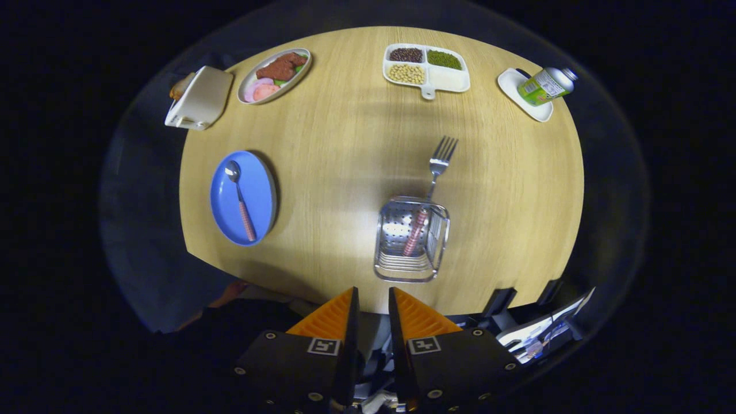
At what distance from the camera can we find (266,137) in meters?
0.30

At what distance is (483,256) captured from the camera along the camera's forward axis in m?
0.27

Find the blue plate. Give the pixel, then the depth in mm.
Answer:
(259,192), 311 mm

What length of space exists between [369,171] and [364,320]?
0.33 m

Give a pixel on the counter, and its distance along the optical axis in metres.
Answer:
(345, 144), 0.280 metres

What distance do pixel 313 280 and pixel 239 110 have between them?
0.49 m

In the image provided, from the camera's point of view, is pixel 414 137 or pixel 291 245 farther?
pixel 291 245

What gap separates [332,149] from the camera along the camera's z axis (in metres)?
0.28

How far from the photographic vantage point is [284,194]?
31.2 centimetres

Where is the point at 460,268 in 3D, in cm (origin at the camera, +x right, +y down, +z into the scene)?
(14.6, 10.3, 27.8)

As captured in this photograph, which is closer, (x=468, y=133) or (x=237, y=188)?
(x=468, y=133)

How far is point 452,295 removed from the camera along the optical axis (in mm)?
289

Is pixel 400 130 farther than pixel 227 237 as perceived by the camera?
No

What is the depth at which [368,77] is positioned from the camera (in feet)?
0.83

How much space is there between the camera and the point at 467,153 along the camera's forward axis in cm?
25.0

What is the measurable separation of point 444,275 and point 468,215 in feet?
0.39

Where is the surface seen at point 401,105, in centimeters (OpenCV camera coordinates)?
(4.6, -20.2, 25.5)

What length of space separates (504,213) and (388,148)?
0.721 ft

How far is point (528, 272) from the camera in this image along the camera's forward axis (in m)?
0.26
